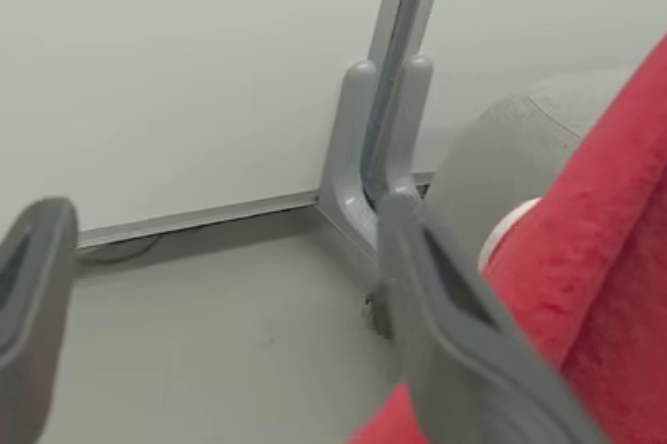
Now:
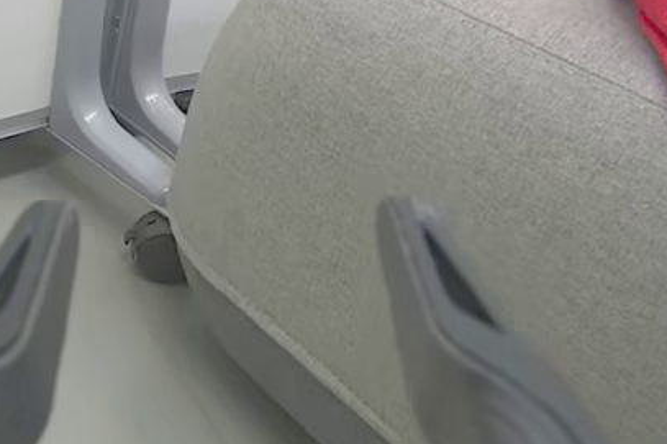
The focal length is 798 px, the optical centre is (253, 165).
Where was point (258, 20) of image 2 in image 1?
[472, 151]
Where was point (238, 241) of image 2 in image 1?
hidden
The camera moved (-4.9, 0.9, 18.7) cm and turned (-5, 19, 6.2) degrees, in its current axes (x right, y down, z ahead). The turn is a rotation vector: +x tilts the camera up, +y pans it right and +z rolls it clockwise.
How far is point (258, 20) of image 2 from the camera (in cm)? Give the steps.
In image 1: (472, 151)
Lens distortion: small
Corrected for the turn = (472, 151) rotated by (5, -19, -6.2) degrees = (196, 73)
Disparity in x = 196 - 258 = -62 px
Pixels from centre = 196 - 253 = -57 px
Depth = (focal length * move right - pixels from centre * move ahead) / disparity = (798 * (-4.9) - (-57) * 18.7) / (-62) = (-3910.2 - (-1065.9)) / (-62) = -2844.3 / (-62) = 45.9 cm
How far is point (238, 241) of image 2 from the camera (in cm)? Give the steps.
In image 1: hidden, so can't triangulate
Depth by eye ~ 48.2 cm
